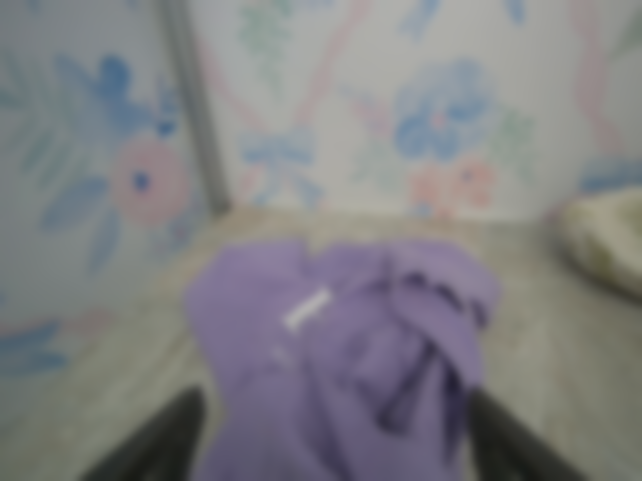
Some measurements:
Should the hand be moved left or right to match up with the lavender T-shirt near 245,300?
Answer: left
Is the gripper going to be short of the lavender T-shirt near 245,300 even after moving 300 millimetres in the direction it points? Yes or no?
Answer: no
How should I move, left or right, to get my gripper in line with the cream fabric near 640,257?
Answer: right
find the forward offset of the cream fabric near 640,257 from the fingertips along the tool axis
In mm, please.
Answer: 175 millimetres
